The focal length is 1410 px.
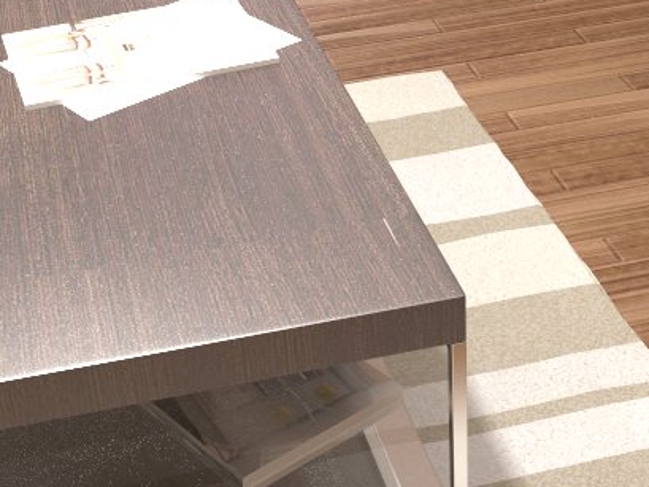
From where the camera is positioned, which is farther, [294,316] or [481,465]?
[481,465]

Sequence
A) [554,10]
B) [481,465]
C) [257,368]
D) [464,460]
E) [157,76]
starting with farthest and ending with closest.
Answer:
[554,10] > [481,465] > [157,76] > [464,460] > [257,368]

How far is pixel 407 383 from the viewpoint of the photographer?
7.03ft

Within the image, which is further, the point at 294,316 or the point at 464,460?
the point at 464,460

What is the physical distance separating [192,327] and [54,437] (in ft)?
1.35

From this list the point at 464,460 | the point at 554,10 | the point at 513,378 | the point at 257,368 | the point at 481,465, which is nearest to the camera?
the point at 257,368

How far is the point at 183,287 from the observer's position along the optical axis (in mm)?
1402

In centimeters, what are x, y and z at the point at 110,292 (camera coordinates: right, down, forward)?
(-21, 5, 140)

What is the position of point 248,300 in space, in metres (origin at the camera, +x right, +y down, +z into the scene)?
(-0.07, 0.06, 1.38)

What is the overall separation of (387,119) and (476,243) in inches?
20.3

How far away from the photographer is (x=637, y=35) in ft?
10.5

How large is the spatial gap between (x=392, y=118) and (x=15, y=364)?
169 centimetres

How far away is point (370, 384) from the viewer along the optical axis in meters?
1.70

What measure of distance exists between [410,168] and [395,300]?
1.37 metres

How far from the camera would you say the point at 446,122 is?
286cm

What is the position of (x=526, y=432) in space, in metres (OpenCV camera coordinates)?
(0.29, 0.27, 2.03)

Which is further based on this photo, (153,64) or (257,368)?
(153,64)

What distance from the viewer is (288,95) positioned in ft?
5.76

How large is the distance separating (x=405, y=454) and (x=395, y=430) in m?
0.04

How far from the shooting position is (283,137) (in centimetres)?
166

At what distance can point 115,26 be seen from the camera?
1962 millimetres

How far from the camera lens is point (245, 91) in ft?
5.82

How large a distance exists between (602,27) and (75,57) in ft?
5.54
